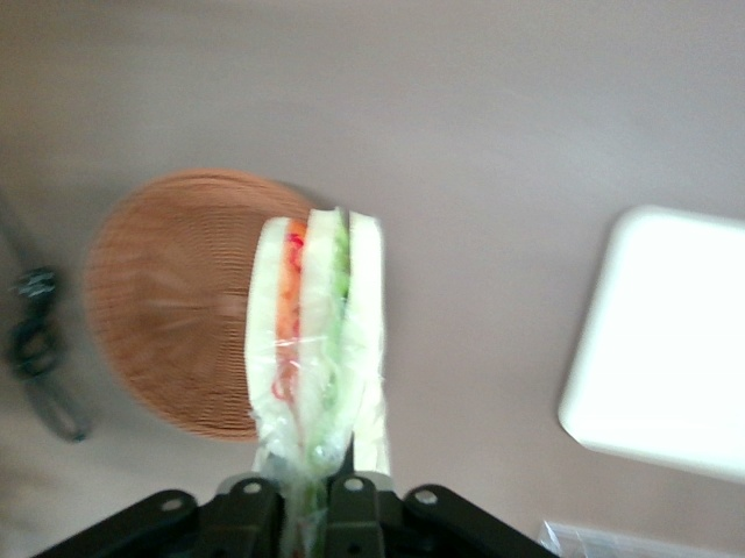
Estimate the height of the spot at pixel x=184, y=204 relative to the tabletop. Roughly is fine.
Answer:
about 0.02 m
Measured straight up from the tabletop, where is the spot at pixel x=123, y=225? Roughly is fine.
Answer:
about 0.04 m
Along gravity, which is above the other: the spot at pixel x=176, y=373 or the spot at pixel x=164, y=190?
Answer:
the spot at pixel x=164, y=190
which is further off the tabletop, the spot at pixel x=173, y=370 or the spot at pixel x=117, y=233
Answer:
the spot at pixel x=117, y=233
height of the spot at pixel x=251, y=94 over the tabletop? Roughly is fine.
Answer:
about 0.00 m
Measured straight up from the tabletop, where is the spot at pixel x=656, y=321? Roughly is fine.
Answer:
about 0.00 m
